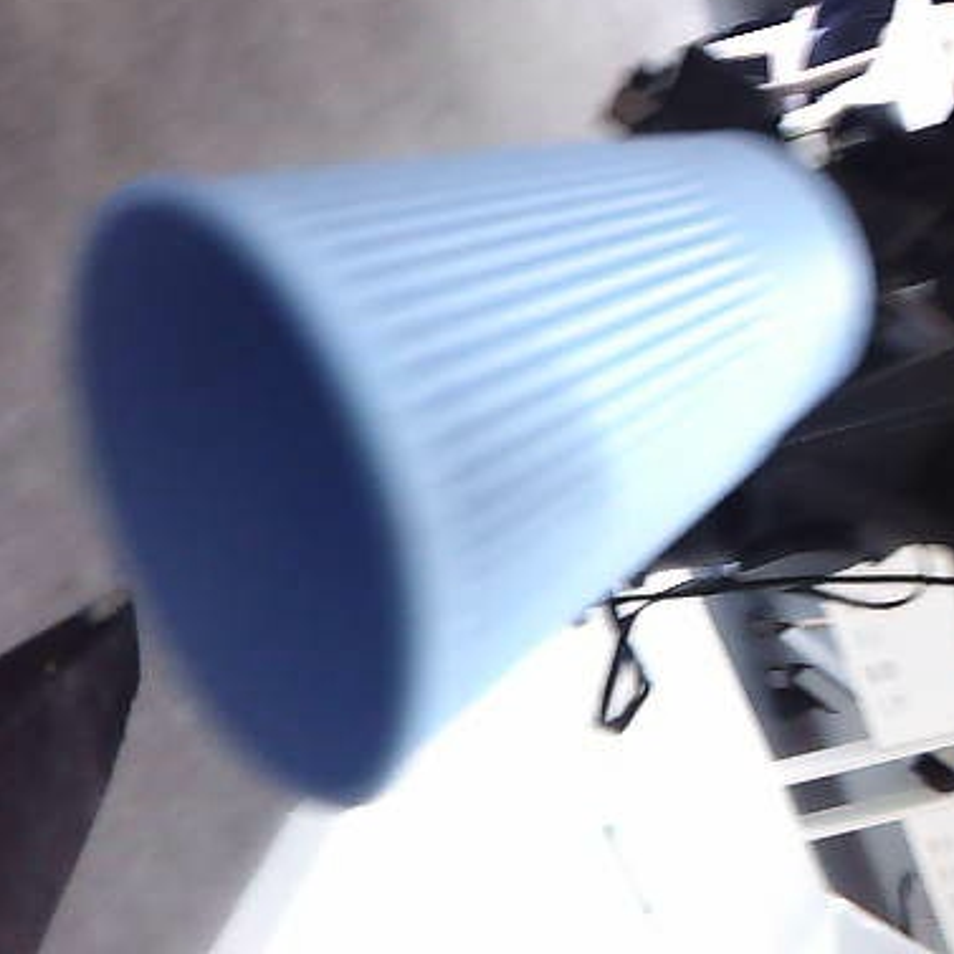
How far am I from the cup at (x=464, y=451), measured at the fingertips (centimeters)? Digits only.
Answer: 3.2
